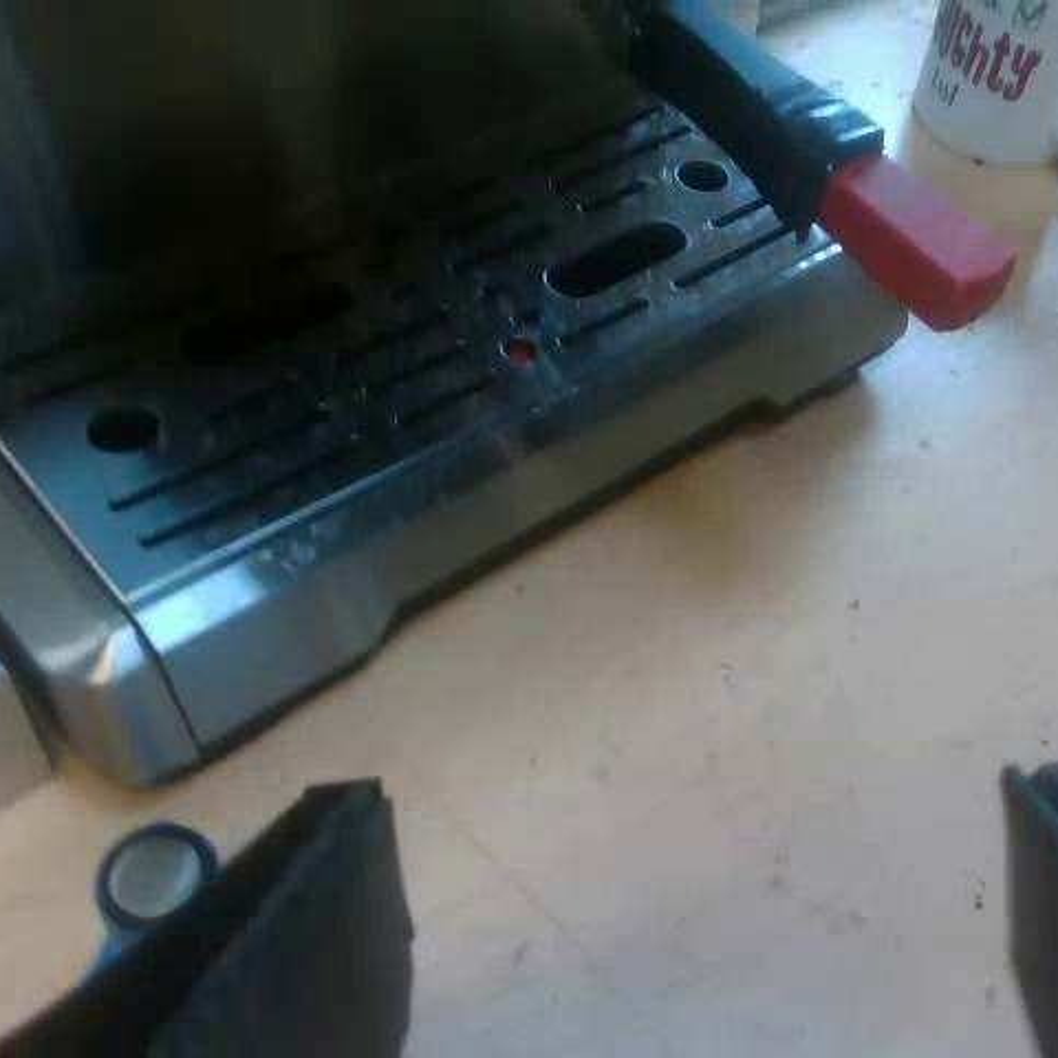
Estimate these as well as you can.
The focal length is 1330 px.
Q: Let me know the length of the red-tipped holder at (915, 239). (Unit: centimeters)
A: ~4.9 centimeters
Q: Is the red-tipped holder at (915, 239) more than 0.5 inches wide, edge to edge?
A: yes
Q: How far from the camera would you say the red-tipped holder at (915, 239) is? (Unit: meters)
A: ~0.314 meters
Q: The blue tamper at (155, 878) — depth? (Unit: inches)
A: ~10.9 inches
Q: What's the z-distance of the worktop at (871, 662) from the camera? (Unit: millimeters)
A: ~425 millimeters
